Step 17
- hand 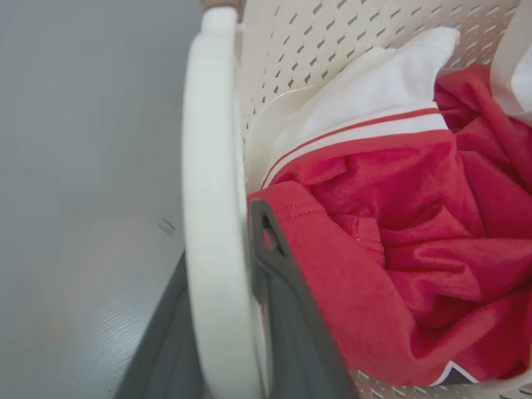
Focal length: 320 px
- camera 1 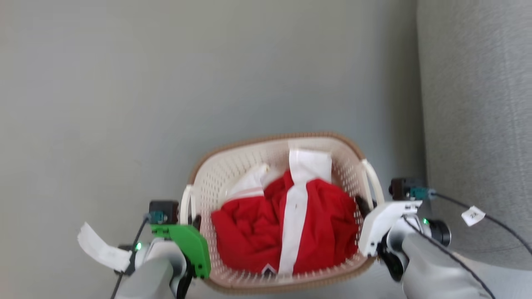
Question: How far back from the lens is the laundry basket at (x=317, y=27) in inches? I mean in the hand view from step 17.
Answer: 6.1 inches

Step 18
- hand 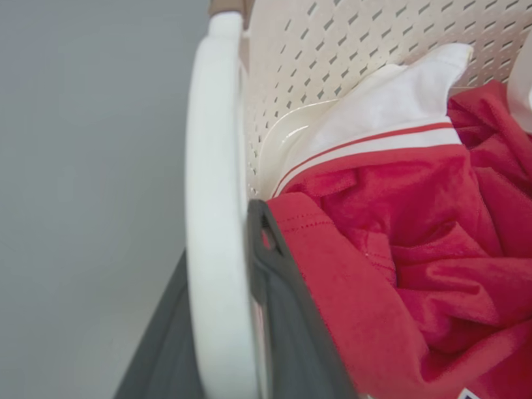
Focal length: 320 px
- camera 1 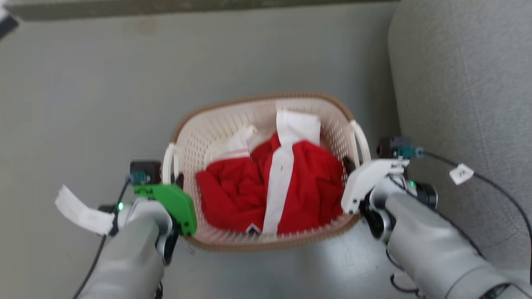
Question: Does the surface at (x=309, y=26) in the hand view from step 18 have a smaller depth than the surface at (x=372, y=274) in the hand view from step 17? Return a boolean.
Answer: false

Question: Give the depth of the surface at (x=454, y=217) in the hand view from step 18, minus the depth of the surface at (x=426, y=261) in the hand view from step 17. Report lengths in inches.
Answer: 1.3 inches

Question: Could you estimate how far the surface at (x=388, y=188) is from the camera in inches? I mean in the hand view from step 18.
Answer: 6.7 inches

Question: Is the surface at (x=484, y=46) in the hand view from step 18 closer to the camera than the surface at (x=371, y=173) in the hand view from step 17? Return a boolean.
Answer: false

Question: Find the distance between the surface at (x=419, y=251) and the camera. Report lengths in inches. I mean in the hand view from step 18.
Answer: 7.0 inches

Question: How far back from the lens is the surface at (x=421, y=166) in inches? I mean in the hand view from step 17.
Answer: 5.9 inches

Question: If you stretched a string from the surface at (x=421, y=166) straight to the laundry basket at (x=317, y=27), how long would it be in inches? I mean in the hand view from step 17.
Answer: 3.2 inches

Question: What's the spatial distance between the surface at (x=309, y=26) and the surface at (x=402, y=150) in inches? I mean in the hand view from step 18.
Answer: 3.1 inches

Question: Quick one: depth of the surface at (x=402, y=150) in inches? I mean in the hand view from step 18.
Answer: 6.8 inches

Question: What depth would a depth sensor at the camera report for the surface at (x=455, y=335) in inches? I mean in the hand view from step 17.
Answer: 5.5 inches

